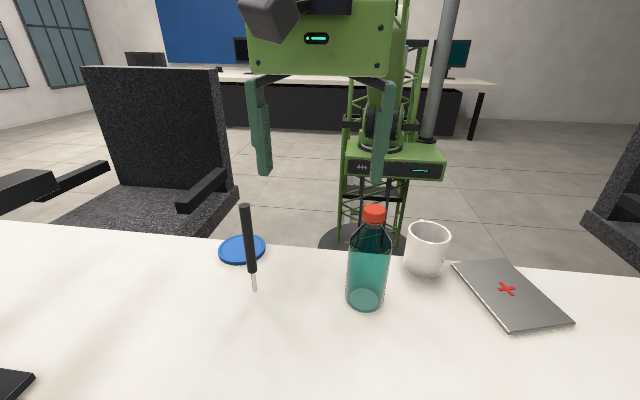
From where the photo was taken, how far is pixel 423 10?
15.655 feet

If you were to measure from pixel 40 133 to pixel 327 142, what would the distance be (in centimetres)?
416.0

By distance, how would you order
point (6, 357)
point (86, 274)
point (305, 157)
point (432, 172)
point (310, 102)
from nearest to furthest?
1. point (6, 357)
2. point (86, 274)
3. point (432, 172)
4. point (305, 157)
5. point (310, 102)

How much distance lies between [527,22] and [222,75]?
16.482 ft

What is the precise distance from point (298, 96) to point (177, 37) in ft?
10.451

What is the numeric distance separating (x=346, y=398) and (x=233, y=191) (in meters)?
1.219

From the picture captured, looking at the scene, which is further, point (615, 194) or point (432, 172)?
point (615, 194)

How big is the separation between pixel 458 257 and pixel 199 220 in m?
1.517

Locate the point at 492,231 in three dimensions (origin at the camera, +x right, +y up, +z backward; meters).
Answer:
(1.239, -0.226, -2.033)

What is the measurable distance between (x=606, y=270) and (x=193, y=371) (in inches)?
90.29

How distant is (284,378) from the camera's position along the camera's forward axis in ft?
1.215

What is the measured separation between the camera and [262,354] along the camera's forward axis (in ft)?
1.309

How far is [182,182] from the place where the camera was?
141.5 centimetres

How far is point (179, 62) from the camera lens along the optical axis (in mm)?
5619

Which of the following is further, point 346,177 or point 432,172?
point 346,177

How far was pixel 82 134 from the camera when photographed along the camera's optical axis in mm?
4086

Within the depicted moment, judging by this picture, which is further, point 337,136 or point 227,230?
point 337,136

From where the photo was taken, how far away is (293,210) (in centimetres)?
225.7

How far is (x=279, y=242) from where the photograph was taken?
1883mm

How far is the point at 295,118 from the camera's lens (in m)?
4.243

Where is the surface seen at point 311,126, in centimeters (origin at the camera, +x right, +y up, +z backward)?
(-12.8, 110.8, -426.9)

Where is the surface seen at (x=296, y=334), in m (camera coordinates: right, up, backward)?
(-0.035, -0.203, -0.428)

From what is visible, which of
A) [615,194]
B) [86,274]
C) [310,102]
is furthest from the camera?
[310,102]
